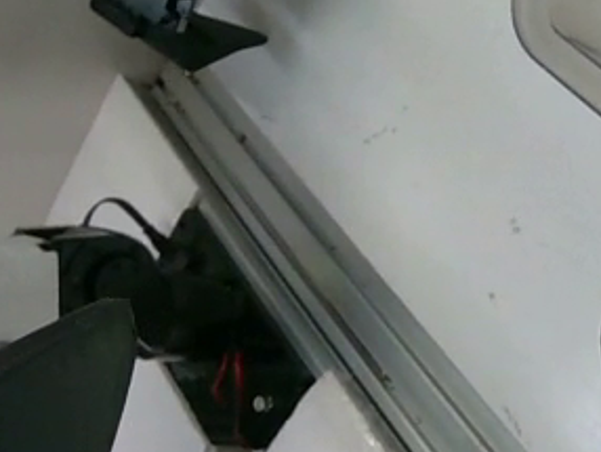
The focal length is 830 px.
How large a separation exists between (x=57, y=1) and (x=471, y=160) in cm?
42.3

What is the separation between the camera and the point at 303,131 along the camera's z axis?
590 millimetres

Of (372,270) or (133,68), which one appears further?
(133,68)

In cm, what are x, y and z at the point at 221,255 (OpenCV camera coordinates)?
(-5.7, 2.2, 62.5)

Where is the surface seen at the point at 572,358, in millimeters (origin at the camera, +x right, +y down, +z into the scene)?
(137, 67, 404)

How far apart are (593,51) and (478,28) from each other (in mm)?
138

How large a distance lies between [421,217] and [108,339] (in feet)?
1.212

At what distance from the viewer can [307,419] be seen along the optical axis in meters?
0.525

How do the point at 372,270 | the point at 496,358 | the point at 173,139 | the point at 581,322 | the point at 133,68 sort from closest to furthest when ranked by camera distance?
the point at 581,322 < the point at 496,358 < the point at 372,270 < the point at 173,139 < the point at 133,68

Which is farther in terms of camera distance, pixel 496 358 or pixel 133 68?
pixel 133 68

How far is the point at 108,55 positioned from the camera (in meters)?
0.772

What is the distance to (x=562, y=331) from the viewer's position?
0.410 m

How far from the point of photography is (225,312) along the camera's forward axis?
0.579 m

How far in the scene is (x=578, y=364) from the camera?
401 millimetres

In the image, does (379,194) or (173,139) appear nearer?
(379,194)

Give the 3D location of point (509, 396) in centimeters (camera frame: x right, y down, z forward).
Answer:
(11.1, 9.0, 42.9)

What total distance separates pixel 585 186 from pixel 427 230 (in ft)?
0.350

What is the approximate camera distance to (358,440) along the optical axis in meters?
0.491

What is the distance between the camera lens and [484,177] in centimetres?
46.2

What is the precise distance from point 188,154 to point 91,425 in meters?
0.575

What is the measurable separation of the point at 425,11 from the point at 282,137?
0.147 meters

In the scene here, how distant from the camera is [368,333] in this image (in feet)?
1.695

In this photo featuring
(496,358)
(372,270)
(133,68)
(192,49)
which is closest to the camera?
(496,358)
